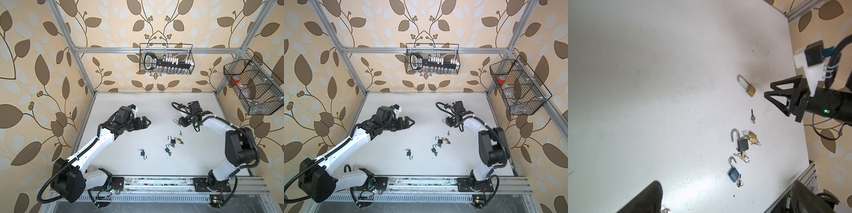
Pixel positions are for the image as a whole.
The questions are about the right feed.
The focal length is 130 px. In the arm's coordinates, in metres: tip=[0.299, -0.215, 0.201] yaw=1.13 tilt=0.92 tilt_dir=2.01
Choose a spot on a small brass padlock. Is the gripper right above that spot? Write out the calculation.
Small brass padlock: pixel (752, 137)
Where the gripper would land: (660, 161)
Error right in the picture ≈ 0.245 m
Error up in the picture ≈ 0.044 m
Picture right, in the arm's axes = (cos(yaw), sin(yaw)) = (cos(1.13), sin(1.13)) = (0.427, 0.904)
Picture up, in the arm's axes = (-sin(yaw), cos(yaw)) = (-0.904, 0.427)
Move = error right × picture right + error up × picture up = 0.245 × (0.427, 0.904) + 0.044 × (-0.904, 0.427) = (0.065, 0.240) m
Goal = tip + move = (0.299, -0.215) + (0.065, 0.240) = (0.364, 0.025) m
Distance to move = √(0.065² + 0.240²) = 0.249 m
Lined up (within 0.02 m)? 0.249 ≥ 0.02, so no
